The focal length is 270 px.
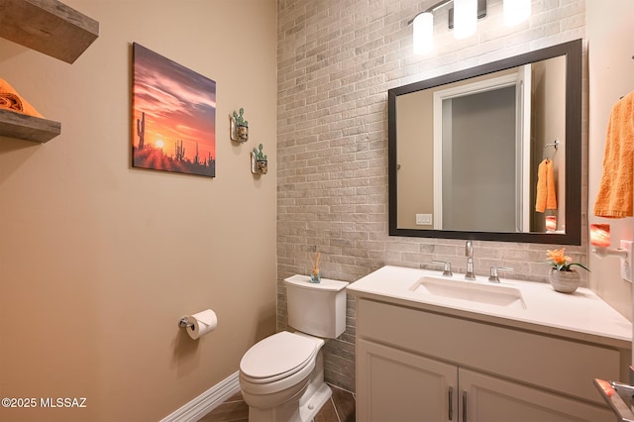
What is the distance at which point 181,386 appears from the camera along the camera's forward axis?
1582 millimetres

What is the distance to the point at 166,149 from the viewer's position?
4.91 ft

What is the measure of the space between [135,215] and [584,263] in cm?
220

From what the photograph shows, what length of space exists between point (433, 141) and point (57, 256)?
1.97 m

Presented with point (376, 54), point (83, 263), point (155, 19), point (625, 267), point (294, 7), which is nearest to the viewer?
point (625, 267)

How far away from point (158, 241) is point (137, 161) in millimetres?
434

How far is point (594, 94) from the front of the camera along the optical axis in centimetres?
116

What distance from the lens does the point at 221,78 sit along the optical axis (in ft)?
5.92

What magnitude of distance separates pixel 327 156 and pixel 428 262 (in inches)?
39.8

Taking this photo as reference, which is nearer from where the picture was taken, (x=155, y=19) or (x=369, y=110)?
(x=155, y=19)

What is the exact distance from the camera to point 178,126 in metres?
1.55

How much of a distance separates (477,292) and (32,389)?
6.48 feet

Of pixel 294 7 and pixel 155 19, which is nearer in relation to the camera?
pixel 155 19

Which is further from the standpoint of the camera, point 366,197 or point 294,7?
point 294,7

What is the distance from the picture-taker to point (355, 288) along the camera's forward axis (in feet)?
4.19

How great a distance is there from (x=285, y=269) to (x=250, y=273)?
0.32 metres

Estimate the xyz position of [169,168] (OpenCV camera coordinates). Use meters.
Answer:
(-0.83, -0.24, 1.51)

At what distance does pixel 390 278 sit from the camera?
1.46 m

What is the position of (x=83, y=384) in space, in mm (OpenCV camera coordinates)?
(-1041, 776, 1196)

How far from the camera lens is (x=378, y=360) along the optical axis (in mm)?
1227

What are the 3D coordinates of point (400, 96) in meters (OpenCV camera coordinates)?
(0.53, -0.73, 1.71)

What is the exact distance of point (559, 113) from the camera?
129cm

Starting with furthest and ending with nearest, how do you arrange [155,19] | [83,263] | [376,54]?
[376,54]
[155,19]
[83,263]
